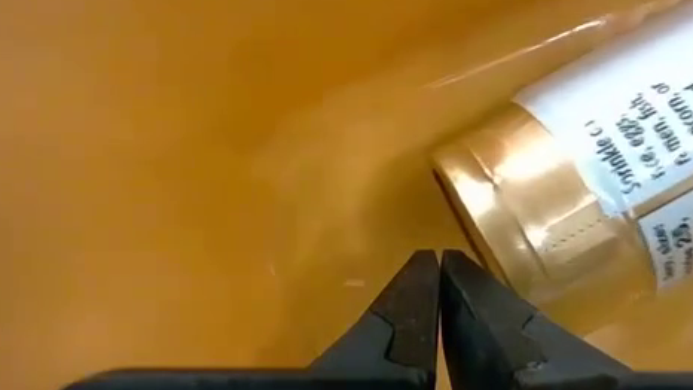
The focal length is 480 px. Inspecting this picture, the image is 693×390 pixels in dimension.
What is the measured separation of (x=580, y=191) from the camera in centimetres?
8.5

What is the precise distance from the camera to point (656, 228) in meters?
0.08

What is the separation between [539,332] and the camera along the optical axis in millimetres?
66

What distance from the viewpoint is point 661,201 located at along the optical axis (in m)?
0.08

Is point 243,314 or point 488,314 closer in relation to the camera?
point 488,314

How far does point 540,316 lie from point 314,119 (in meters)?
0.08

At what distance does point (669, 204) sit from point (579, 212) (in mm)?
17

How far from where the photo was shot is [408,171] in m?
0.13

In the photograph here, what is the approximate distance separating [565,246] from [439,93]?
2.16 inches

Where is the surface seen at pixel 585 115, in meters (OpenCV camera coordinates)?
(0.045, -0.015, 0.087)

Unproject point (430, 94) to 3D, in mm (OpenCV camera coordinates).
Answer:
(22, -26, 124)

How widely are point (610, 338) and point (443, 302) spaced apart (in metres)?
0.07

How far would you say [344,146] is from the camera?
12.8 cm

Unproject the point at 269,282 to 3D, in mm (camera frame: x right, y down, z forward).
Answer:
(-20, 24, 134)

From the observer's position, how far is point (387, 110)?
126mm

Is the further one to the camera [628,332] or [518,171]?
[628,332]

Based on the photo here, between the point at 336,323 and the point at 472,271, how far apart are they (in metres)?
0.06

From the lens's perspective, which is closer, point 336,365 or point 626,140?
point 336,365

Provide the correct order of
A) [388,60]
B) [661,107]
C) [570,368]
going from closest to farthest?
[570,368]
[661,107]
[388,60]

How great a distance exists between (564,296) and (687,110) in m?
0.04

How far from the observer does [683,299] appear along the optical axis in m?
0.12

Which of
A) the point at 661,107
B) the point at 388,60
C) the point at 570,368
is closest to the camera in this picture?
the point at 570,368

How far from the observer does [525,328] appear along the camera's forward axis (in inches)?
2.65
